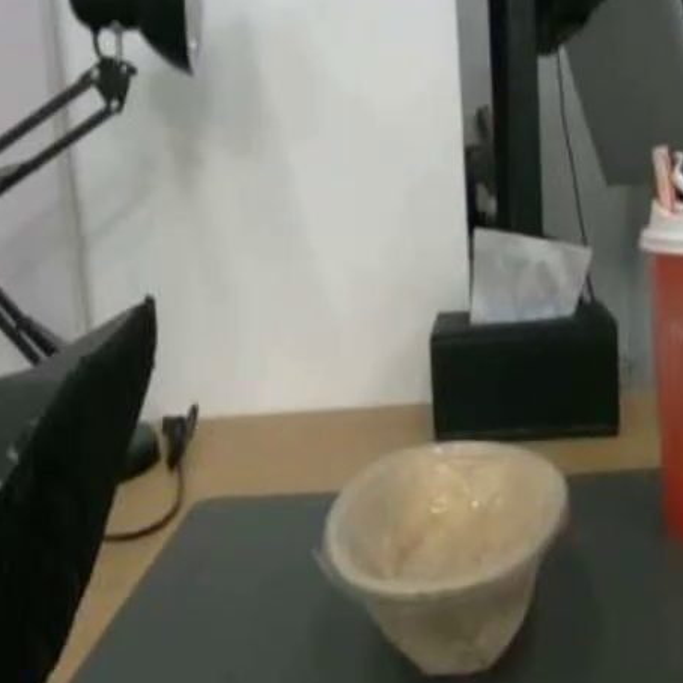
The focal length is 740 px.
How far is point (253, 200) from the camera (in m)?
0.972
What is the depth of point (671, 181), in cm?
54.3
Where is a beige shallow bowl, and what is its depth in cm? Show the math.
Position in the image: (437, 537)
Endpoints: (334, 503), (533, 585)
Apparent span = √((533 − 334)² + (585 − 503)²) = 215 px
Actual span ≈ 14.0 cm
Depth = focal length × actual span / apparent span = 740 × 14.0 / 215 = 48.2 cm
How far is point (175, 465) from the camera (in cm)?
83.3
